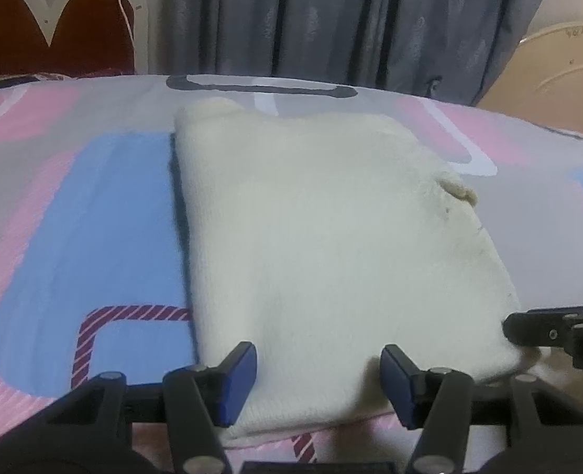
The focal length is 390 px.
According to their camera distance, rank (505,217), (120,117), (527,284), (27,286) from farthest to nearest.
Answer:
(120,117), (505,217), (527,284), (27,286)

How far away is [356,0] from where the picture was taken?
45.88 inches

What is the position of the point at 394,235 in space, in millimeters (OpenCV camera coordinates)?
(57, -1, 212)

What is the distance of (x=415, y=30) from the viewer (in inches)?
46.21

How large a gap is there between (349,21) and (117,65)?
83.1 centimetres

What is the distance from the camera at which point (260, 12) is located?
3.687ft

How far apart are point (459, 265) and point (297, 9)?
3.976 feet

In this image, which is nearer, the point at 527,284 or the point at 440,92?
the point at 527,284

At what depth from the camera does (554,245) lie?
0.325 meters

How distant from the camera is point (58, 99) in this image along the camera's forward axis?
439 mm

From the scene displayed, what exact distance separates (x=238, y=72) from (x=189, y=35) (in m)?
0.219

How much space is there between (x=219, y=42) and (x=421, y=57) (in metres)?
0.705

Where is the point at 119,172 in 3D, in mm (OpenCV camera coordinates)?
(-145, -55, 302)

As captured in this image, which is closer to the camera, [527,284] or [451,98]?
[527,284]

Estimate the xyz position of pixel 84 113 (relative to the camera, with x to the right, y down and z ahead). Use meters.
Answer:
(-0.250, -0.150, 0.404)

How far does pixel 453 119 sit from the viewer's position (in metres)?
0.529

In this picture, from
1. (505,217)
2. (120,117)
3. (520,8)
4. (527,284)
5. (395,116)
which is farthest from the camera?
(520,8)

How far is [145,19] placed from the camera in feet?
3.720

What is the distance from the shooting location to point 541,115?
4.699 ft

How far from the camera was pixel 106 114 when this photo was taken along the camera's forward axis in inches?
15.88

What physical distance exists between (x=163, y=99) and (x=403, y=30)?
1057 millimetres

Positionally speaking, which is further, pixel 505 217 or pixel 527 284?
pixel 505 217

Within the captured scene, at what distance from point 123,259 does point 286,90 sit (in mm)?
372
